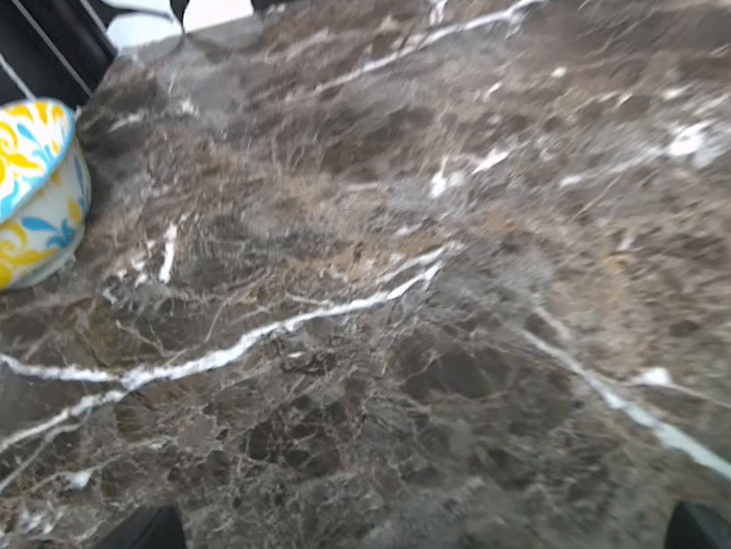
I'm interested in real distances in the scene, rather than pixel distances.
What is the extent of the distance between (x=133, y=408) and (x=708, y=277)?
0.778 feet

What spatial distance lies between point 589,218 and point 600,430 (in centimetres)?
8.8

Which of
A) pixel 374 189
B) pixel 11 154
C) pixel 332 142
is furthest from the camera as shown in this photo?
pixel 11 154

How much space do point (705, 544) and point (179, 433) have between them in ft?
0.614

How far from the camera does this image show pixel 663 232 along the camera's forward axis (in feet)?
0.629

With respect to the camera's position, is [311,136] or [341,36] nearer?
[311,136]

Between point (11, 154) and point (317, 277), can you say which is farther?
point (11, 154)

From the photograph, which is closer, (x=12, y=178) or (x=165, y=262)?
(x=165, y=262)

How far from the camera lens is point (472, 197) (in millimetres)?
237

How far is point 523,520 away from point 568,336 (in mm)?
62

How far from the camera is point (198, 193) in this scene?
0.310 metres

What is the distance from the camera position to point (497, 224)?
0.222m

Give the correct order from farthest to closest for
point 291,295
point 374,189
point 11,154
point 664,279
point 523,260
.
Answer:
point 11,154 → point 374,189 → point 291,295 → point 523,260 → point 664,279

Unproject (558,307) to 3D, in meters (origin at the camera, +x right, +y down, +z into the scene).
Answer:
(0.076, 0.012, 0.189)

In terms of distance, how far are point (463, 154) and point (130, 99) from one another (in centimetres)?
29.1

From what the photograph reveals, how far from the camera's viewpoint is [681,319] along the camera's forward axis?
0.170 meters

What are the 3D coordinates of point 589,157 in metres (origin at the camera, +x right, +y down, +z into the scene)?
(0.108, -0.053, 0.228)

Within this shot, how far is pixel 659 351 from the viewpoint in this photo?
167mm

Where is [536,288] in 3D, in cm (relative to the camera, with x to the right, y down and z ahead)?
(7.0, 0.5, 19.7)

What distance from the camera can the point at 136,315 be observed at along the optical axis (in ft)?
0.864

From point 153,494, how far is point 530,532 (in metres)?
0.137

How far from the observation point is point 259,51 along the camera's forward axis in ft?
1.302

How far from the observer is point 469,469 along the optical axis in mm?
167
